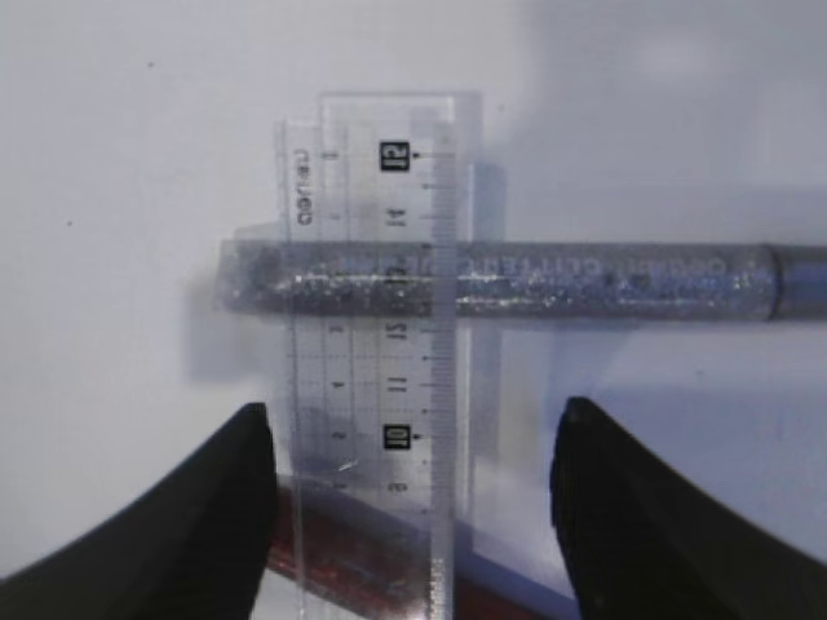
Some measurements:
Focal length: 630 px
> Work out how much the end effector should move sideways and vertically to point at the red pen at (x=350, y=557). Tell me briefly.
12mm left and 29mm down.
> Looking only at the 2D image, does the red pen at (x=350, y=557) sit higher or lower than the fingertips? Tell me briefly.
In the 2D image, the red pen at (x=350, y=557) appears lower than the fingertips.
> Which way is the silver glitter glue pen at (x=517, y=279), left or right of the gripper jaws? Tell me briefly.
Right!
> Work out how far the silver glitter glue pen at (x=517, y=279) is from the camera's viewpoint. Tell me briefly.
About 111mm from the camera.
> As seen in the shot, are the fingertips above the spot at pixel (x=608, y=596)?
Yes.
